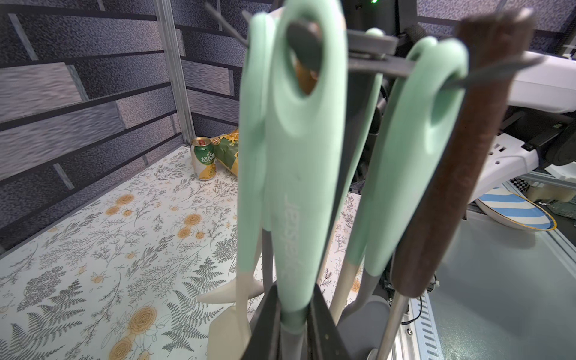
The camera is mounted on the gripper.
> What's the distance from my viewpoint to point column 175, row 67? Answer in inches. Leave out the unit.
27.8
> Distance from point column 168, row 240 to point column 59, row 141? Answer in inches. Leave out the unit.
13.4
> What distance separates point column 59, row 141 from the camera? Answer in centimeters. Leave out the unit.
47.6
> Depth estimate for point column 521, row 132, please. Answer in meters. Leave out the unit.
0.317
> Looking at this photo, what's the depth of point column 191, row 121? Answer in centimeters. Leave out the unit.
82.3
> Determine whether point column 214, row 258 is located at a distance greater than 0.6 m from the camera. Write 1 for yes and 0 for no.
0
